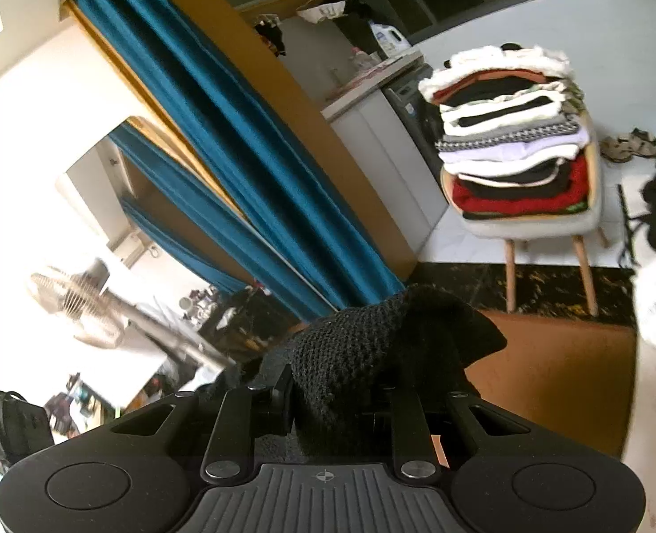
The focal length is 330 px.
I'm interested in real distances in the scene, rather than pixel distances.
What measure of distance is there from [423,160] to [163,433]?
2036 mm

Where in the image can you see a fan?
(79,302)

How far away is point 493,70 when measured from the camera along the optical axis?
77.9 cm

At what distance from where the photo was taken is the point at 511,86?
0.79 m

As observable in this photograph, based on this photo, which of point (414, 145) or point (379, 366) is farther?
point (414, 145)

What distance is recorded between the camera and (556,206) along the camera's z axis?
0.79 meters

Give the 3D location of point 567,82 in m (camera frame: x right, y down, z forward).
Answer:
(0.694, -0.552, 0.678)

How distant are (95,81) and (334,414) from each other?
200.5cm

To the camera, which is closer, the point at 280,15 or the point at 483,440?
the point at 483,440

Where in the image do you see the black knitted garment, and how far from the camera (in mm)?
[371,352], 93 mm

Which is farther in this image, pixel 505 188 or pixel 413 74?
pixel 413 74

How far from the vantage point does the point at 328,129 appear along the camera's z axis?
1454mm

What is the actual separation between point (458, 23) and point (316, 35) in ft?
3.44

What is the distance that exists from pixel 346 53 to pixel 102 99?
1840 mm

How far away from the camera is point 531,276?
3.969 ft

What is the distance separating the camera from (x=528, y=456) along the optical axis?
0.05 metres

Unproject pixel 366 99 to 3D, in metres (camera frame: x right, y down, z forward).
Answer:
(0.202, -0.879, 1.609)

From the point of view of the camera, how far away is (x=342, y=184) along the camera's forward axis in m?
1.47

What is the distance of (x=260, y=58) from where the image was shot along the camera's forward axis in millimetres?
1270
